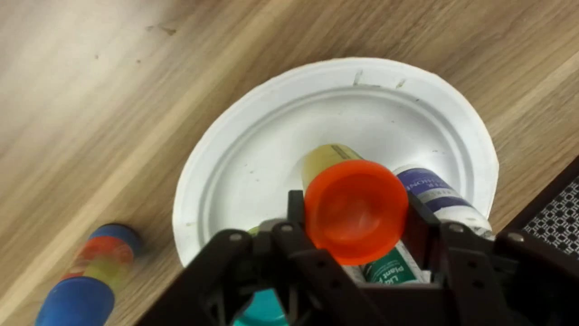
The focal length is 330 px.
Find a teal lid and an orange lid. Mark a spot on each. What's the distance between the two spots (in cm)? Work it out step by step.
Teal lid: at (264, 313), depth ~ 26.2 cm
Orange lid: at (356, 197), depth ~ 14.9 cm
Gap in the image plane ~ 11.4 cm
Depth gap = 26.2 - 14.9 = 11.3 cm
Distance = sqrt(gap in the image plane**2 + depth gap**2) = sqrt(11.4**2 + 11.3**2) = 16.1 cm
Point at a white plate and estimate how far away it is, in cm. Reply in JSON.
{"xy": [372, 104], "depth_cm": 20.3}
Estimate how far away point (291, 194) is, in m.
0.157
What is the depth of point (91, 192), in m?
0.214
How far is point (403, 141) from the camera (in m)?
0.225
